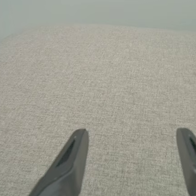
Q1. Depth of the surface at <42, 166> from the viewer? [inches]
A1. 6.9 in.

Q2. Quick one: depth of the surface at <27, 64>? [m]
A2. 0.308 m.

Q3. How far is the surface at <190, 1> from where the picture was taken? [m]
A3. 0.590 m.

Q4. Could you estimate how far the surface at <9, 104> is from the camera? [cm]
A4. 24.0 cm.

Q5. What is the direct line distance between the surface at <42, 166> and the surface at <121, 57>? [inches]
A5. 7.0 in.

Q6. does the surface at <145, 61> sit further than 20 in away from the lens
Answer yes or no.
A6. No.

